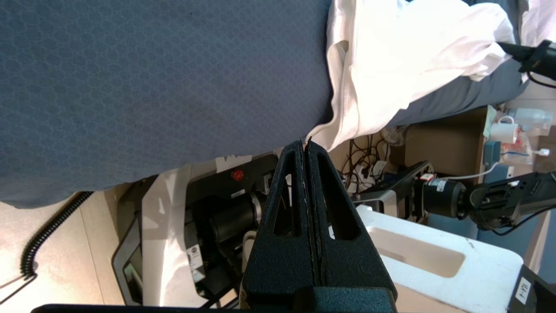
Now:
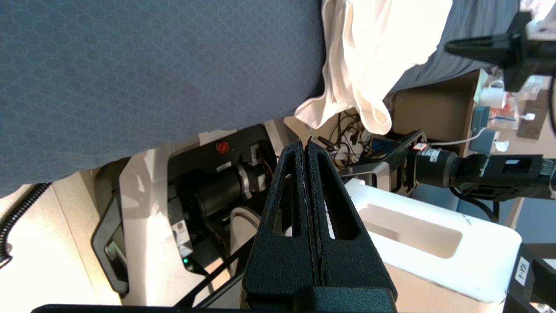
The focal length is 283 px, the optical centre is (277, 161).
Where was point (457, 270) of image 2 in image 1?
[458, 288]
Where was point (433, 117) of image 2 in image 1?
[444, 152]
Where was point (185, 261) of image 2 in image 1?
[197, 286]
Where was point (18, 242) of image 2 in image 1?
[43, 262]
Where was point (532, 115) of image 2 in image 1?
[547, 151]
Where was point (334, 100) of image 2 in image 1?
[342, 126]
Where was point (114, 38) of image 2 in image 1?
[161, 75]
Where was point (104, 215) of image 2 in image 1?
[125, 236]
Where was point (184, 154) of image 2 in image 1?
[202, 180]
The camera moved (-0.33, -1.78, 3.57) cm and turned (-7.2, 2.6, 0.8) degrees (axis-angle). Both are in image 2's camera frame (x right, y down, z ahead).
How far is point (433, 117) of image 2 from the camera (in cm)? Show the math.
Same point in image 1: (444, 152)
Lens distortion: small
Without the rotation = (444, 152) rotated by (7.2, -2.6, -0.8) degrees = (429, 115)
Shift in x = 429 - 433 = -4 px, too small to triangulate
Estimated depth ≈ 139.2 cm
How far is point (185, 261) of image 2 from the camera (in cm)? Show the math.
Same point in image 1: (197, 286)
Lens distortion: small
Without the rotation = (197, 286) rotated by (7.2, -2.6, -0.8) degrees = (188, 248)
Shift in y = 248 - 261 = -13 px
Pixels from centre = 248 - 161 = 87 px
Depth = (focal length · move down - pixels from centre · move ahead) / shift = (283 · (-1.78) - 87 · 3.57) / (-13) = (-503.74 - 310.59) / (-13) = -814.33 / (-13) = 62.6 cm
